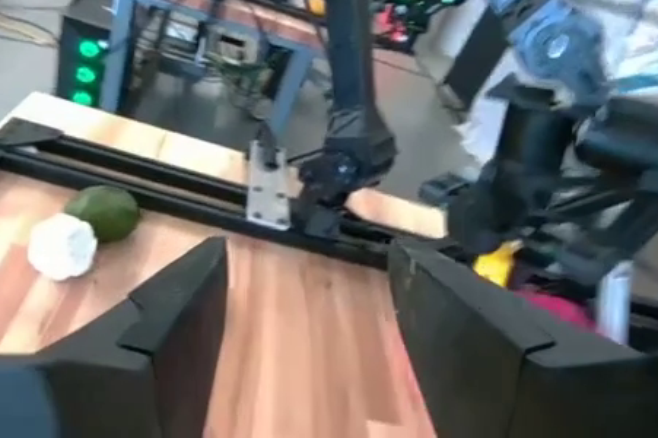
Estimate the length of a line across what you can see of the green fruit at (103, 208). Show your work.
Real size: about 6.3 cm
Endpoints: (81, 189), (130, 231)
Apparent size = sqrt((130 - 81)^2 + (231 - 189)^2) = 65 px
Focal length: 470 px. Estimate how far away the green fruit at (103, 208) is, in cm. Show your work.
Depth = focal length * real size / apparent size = 470 * 6.3 / 65 = 45.6 cm
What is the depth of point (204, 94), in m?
2.614
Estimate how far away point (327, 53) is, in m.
0.503
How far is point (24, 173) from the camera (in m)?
0.521
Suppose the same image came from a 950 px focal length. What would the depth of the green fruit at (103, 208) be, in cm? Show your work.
Depth = focal length * real size / apparent size = 950 * 6.3 / 65 = 92.1 cm
